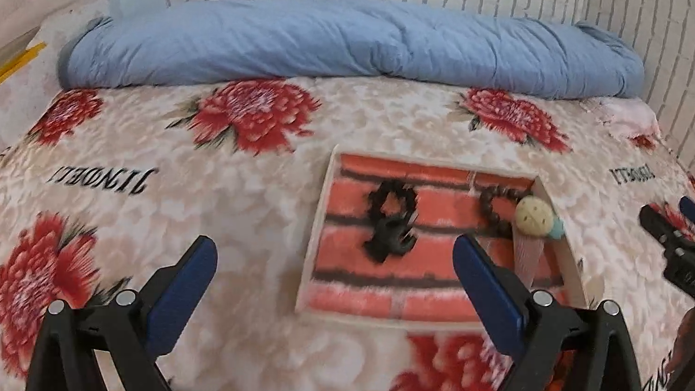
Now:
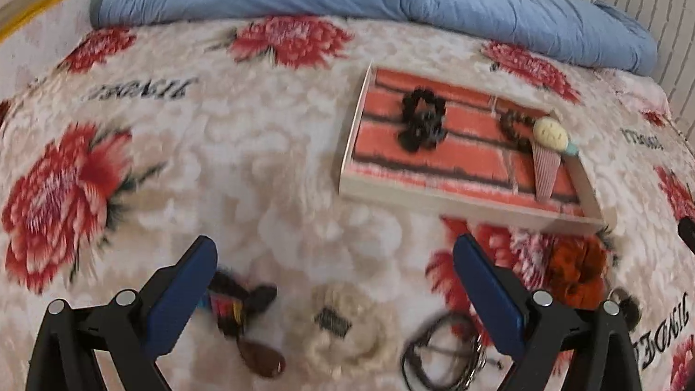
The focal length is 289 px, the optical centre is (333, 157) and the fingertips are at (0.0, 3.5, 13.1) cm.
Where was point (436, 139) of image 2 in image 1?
[404, 250]
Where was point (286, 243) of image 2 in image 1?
[248, 374]
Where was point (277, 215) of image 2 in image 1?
[238, 345]
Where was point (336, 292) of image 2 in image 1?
out of view
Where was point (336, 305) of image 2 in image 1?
out of view
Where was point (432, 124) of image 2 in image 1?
[399, 233]
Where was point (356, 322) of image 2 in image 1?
out of view
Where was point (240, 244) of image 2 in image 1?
[205, 373]
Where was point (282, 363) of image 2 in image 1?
out of view
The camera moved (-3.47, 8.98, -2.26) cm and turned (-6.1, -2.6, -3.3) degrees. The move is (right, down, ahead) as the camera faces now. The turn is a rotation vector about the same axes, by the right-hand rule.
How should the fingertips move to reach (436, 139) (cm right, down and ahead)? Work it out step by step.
Same point in image 1: (404, 250)
Lens distortion: too large to triangulate
Estimated depth: about 31.1 cm
Right of the camera: about 11.6 cm
Down from the camera: about -2.1 cm
Offset = (right, down, depth) - fingertips = (11.6, -2.1, 31.1) - (0.0, 3.5, 13.1) = (11.6, -5.6, 18.0) cm
If I closed now, would that point be between the fingertips? no
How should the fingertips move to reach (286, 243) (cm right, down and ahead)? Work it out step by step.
Same point in image 1: (248, 374)
Lens distortion: too large to triangulate
Estimated depth: about 23.3 cm
Right of the camera: about -3.9 cm
Down from the camera: about 7.2 cm
Offset = (right, down, depth) - fingertips = (-3.9, 7.2, 23.3) - (0.0, 3.5, 13.1) = (-3.9, 3.7, 10.2) cm
If I closed now, would that point be between the fingertips? no
